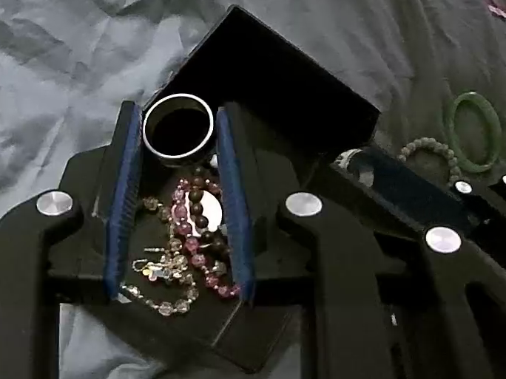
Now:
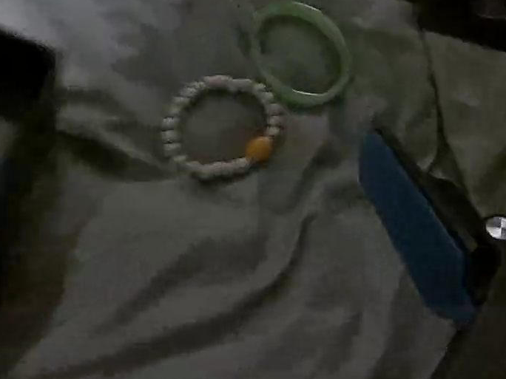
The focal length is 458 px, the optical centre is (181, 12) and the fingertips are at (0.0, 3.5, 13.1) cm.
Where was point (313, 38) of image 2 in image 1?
[480, 122]
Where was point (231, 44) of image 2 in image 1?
[438, 116]
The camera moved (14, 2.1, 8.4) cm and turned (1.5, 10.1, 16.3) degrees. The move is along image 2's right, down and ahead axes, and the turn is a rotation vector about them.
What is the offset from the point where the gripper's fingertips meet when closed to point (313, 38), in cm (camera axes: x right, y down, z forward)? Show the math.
In image 1: (480, 122)
Lens distortion: too large to triangulate
Depth ≈ 30.1 cm
Right of the camera ≈ 8.9 cm
Down from the camera ≈ 1.8 cm
Offset = (right, down, depth) - fingertips = (8.9, 1.8, 30.1) - (0.0, 3.5, 13.1) = (8.9, -1.7, 17.0) cm
Between the fingers? no
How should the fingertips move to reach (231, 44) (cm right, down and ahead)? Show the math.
In image 1: (438, 116)
Lens distortion: too large to triangulate
Depth ≈ 28.2 cm
Right of the camera = (x - centre x) × depth / focal length = (231 - 181) × 28.2 / 458 = 3.1 cm
Down from the camera = (y - centre y) × depth / focal length = (44 - 12) × 28.2 / 458 = 2.0 cm
Offset = (right, down, depth) - fingertips = (3.1, 2.0, 28.2) - (0.0, 3.5, 13.1) = (3.1, -1.5, 15.1) cm
Between the fingers? no
